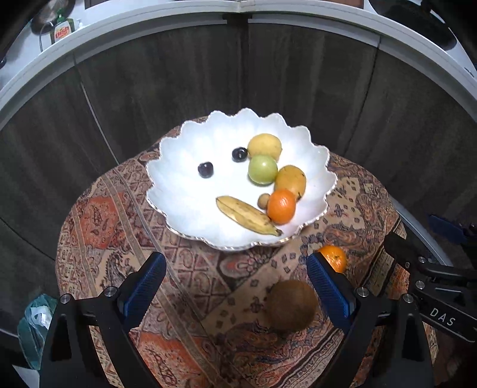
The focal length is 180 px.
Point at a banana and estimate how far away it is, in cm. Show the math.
Pixel: (235, 209)
Opposite edges: (243, 226), (254, 207)
Span in pixels = sqrt((254 - 243)^2 + (226 - 207)^2) = 22 px
Real span ≈ 2.9 cm
Distance from the camera = focal length * real span / span in pixels = 180 * 2.9 / 22 = 23.7 cm
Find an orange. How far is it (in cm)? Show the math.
Pixel: (282, 202)
Opposite edges: (281, 189), (281, 224)
Span in pixels = 224 - 189 = 35 px
Real span ≈ 4.5 cm
Distance from the camera = focal length * real span / span in pixels = 180 * 4.5 / 35 = 23.1 cm
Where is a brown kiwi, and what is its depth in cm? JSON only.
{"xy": [292, 302], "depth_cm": 16.1}
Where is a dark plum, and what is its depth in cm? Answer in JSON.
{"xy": [206, 169], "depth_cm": 30.2}
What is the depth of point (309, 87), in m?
0.355
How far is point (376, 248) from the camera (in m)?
0.229
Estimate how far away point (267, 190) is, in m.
0.296
